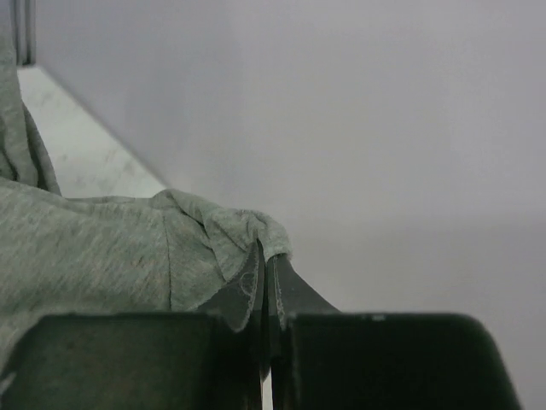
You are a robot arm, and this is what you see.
* **the point at x=190, y=52 depth from viewpoint:** 531 mm
* **real distance the point at x=190, y=52 to the point at x=85, y=108:** 340 mm
* **distance camera to the point at x=406, y=181:** 455 mm
* **distance from camera to the point at x=85, y=108:** 724 mm
